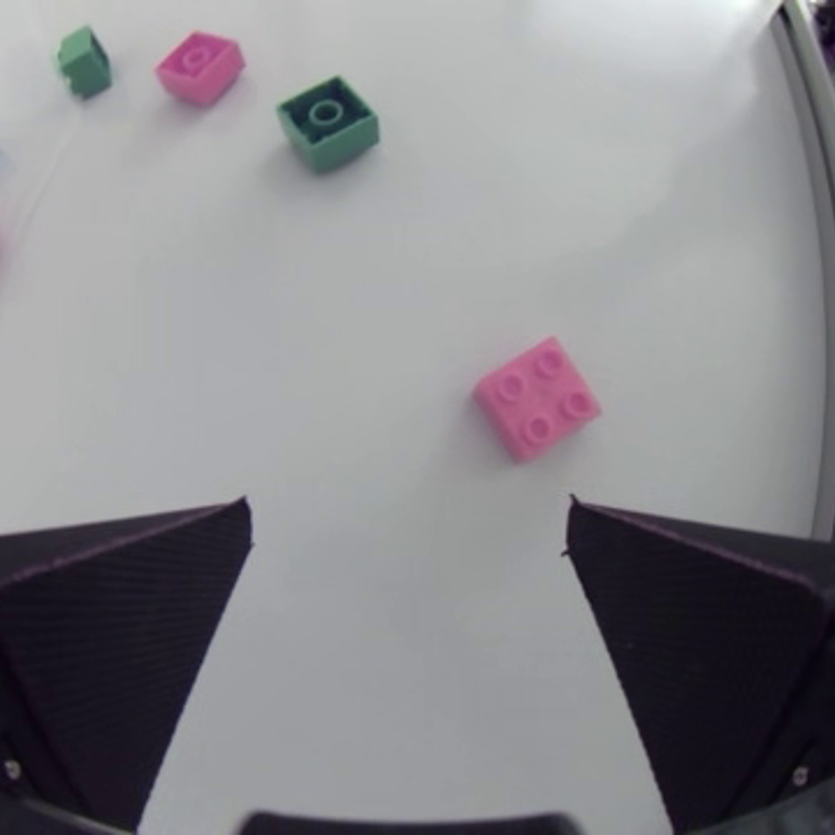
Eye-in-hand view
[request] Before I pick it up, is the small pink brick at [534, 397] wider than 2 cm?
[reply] Yes
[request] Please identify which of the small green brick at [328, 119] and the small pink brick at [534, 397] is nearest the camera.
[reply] The small pink brick
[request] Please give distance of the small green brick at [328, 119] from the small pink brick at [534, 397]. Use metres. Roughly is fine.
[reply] Around 0.14 m
